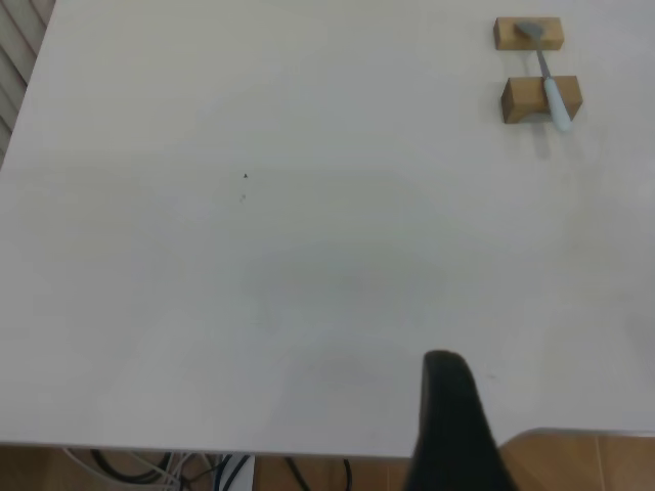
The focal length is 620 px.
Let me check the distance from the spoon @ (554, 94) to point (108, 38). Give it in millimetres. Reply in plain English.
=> Close to 419mm.
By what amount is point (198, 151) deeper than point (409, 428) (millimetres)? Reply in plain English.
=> 108mm.
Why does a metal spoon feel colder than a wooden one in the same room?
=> Metal conducts heat away from your hand faster than wood does.
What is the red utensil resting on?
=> The utensil is pale blue-grey, not red; it rests on two wooden blocks.
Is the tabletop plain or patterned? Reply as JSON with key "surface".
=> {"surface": "plain"}
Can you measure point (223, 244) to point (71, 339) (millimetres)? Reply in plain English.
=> approx 134mm
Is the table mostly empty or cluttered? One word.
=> Empty
